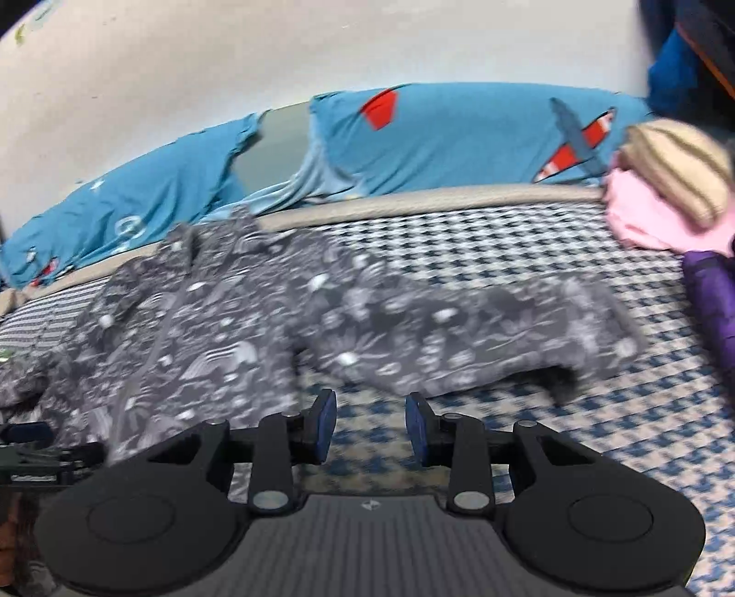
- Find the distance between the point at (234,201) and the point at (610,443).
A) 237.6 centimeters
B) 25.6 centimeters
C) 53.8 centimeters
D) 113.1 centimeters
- C
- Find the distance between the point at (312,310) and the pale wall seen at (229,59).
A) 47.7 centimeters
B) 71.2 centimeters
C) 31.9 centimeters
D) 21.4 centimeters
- A
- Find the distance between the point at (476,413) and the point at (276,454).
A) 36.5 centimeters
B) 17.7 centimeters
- B
